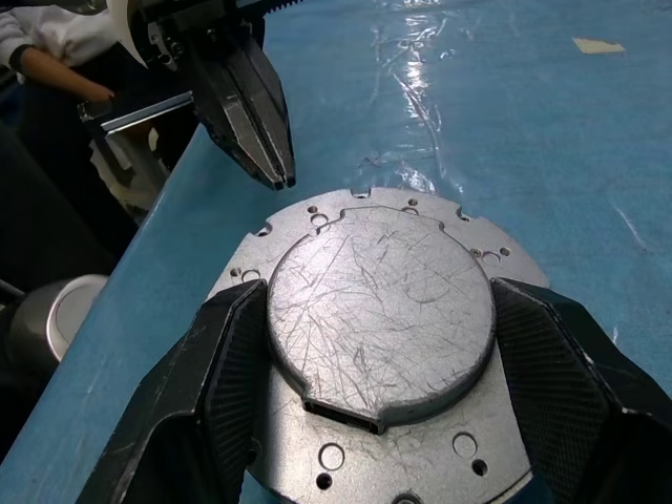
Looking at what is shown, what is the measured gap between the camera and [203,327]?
3.05 inches

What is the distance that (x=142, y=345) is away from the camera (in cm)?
16.8

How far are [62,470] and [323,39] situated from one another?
14.67 inches

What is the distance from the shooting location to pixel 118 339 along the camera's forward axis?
17.3cm

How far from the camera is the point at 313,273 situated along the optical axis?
0.102 m

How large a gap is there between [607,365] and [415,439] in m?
0.037

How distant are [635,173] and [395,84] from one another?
0.534 ft

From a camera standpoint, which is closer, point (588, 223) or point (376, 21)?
point (588, 223)

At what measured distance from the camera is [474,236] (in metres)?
0.118

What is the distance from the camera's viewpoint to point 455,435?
8.1cm

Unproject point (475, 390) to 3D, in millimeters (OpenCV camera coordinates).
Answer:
(30, 29, 86)

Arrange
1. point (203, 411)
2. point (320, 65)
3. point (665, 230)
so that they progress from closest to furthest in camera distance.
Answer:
point (203, 411)
point (665, 230)
point (320, 65)

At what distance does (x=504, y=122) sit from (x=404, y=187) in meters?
0.081

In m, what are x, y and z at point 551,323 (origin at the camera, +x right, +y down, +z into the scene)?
(0.041, 0.013, 0.076)

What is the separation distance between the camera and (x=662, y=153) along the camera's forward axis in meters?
0.196

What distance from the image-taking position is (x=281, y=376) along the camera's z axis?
90 millimetres

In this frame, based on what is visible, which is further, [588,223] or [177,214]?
[177,214]

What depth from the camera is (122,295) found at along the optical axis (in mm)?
191

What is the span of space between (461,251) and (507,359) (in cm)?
2.9

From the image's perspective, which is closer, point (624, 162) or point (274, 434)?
point (274, 434)

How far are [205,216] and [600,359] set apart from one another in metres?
0.195

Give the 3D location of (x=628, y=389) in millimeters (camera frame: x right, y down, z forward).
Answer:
(44, 20, 61)

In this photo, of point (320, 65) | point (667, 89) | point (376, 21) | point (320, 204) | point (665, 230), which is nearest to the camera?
point (320, 204)
